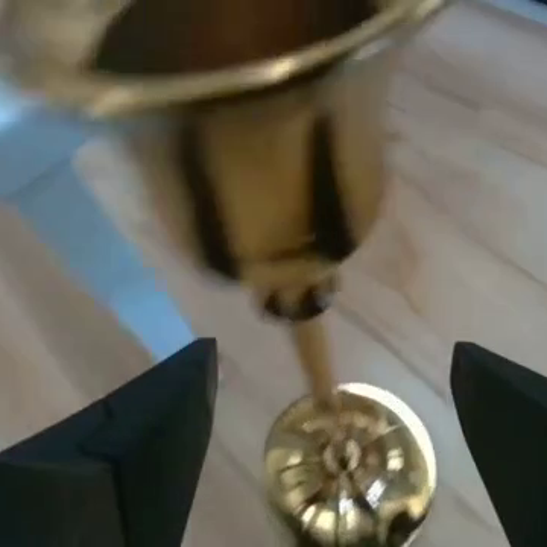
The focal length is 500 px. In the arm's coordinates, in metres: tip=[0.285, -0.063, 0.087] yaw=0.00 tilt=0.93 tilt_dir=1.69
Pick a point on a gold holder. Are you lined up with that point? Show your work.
Gold holder: pixel (325, 433)
Where the gripper would land, going straight down: (356, 454)
Offset right in the picture ≈ -0.011 m
Offset up in the picture ≈ 0.009 m
Picture right, in the arm's axes = (cos(yaw), sin(yaw)) = (cos(0.00), sin(0.00)) = (1.000, 0.000)
Picture up, in the arm's axes = (-sin(yaw), cos(yaw)) = (0.000, 1.000)
Move = offset right × picture right + offset up × picture up = -0.011 × (1.000, 0.000) + 0.009 × (0.000, 1.000) = (-0.011, 0.009) m
New position = tip + move = (0.285, -0.063) + (-0.011, 0.009) = (0.274, -0.054) m
Distance to move = √((-0.011)² + 0.009²) = 0.014 m
Lined up (within 0.02 m)? 0.014 < 0.02, so yes
